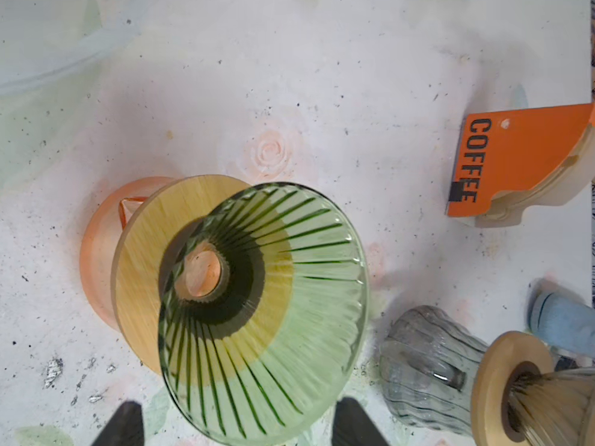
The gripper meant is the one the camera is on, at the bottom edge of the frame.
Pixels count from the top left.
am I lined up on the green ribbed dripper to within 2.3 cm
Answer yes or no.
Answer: No.
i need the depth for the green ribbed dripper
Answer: Roughly 21.9 cm.
